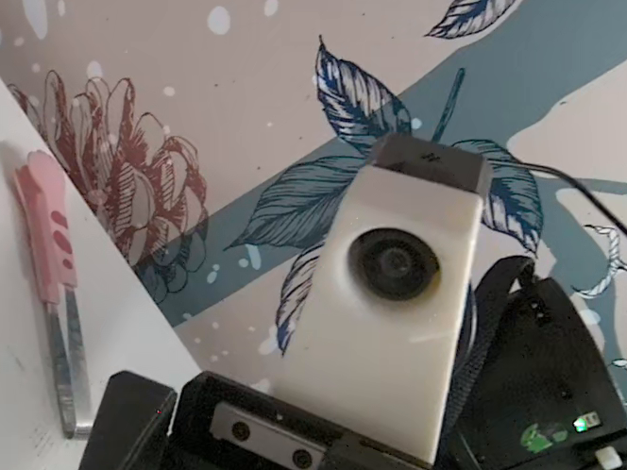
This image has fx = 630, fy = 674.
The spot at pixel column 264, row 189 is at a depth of 0.68 metres.
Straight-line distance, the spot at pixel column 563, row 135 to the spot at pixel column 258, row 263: 0.31 metres.
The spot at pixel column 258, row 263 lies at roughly 0.71 metres from the camera.
